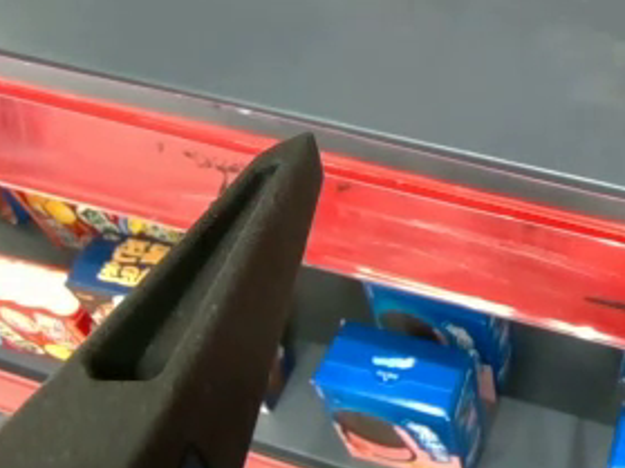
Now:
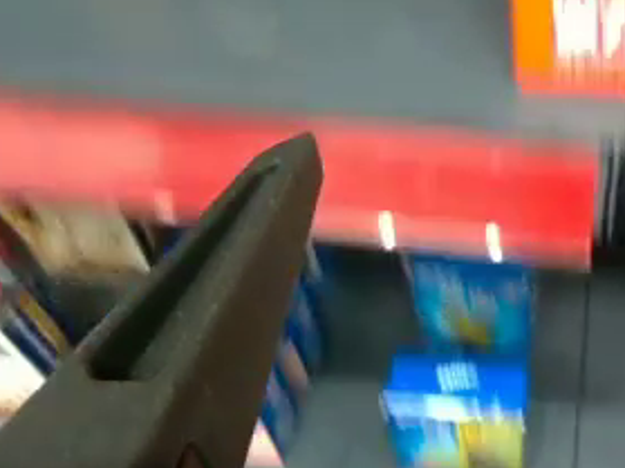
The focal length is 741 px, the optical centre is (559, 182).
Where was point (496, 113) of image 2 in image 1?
out of view
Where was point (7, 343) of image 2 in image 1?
hidden
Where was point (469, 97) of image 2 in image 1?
out of view
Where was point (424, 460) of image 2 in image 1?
out of view
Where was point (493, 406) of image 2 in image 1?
out of view
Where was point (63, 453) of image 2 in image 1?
on the gripper
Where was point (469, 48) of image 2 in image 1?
out of view
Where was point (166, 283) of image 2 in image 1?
on the gripper
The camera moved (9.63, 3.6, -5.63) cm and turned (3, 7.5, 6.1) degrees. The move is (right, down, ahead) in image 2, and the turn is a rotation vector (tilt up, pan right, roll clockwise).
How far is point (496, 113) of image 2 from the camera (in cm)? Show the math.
Same point in image 1: out of view, so can't triangulate
Depth by eye ≈ 24.0 cm
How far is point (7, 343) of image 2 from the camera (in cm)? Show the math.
Same point in image 1: hidden, so can't triangulate
Depth by eye ≈ 46.1 cm
